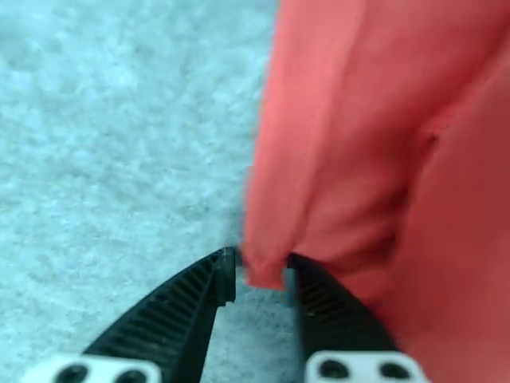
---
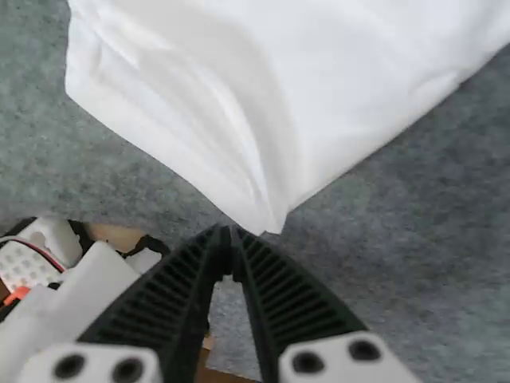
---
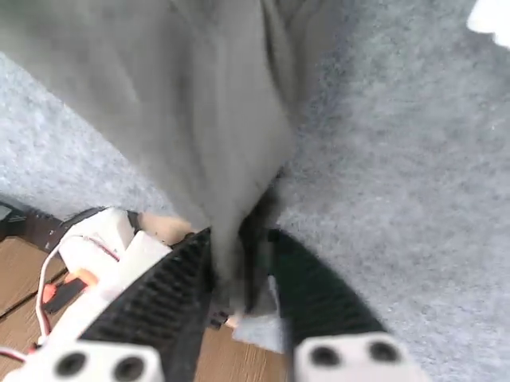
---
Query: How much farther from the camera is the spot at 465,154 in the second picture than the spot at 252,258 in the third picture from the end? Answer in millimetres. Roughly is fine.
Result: 20 mm
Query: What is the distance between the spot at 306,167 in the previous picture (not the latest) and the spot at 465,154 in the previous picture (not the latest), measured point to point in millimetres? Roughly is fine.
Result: ~62 mm
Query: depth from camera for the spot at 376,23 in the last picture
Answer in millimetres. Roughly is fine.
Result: ~142 mm
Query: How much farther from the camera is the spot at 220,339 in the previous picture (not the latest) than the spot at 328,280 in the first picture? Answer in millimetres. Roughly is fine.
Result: 123 mm
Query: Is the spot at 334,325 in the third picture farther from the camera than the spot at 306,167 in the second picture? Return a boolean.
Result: false
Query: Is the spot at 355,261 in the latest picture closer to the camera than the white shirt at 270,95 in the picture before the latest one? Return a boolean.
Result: false
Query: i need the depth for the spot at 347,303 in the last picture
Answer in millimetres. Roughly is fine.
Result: ~94 mm
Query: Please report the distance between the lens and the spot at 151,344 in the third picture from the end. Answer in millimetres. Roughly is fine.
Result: ~82 mm
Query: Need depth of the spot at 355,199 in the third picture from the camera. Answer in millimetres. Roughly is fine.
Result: ~193 mm
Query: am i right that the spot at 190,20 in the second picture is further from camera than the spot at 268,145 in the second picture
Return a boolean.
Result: false
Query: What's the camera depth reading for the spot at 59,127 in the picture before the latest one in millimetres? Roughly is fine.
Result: ~166 mm
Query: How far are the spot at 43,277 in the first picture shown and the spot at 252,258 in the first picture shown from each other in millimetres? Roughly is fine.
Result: ~85 mm
